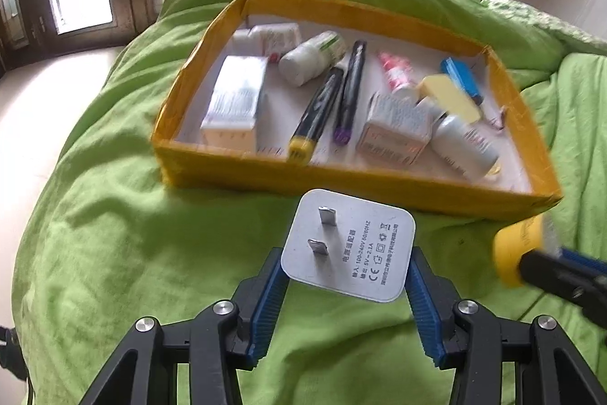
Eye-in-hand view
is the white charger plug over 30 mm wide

Yes

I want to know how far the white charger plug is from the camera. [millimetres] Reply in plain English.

106 mm.

